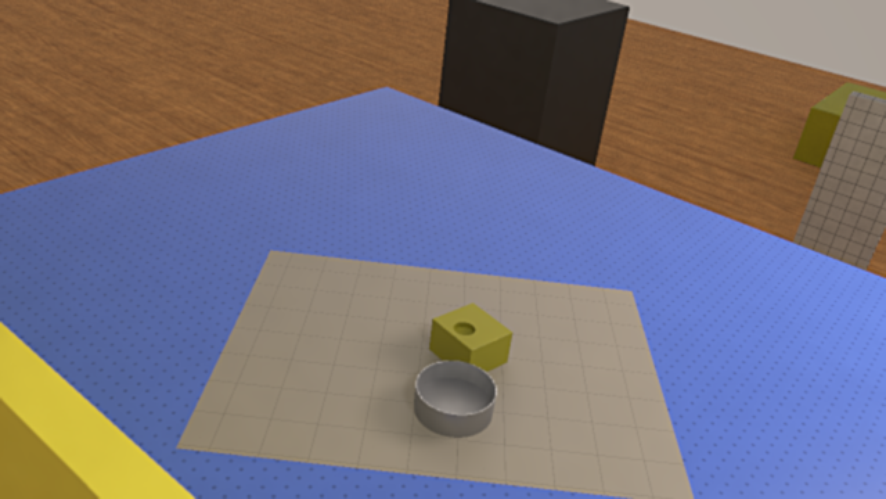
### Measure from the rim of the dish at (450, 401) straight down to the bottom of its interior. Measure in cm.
2.3

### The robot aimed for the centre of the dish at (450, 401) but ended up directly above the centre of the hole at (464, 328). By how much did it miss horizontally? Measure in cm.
8.5

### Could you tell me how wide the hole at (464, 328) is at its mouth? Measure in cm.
2.5

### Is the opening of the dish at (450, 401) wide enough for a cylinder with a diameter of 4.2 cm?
yes

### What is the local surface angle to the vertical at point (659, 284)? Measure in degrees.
90

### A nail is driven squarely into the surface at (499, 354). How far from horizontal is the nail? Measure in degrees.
0

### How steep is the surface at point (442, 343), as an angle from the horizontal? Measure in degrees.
90

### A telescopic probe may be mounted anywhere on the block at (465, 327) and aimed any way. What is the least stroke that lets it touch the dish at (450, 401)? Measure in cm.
0.7

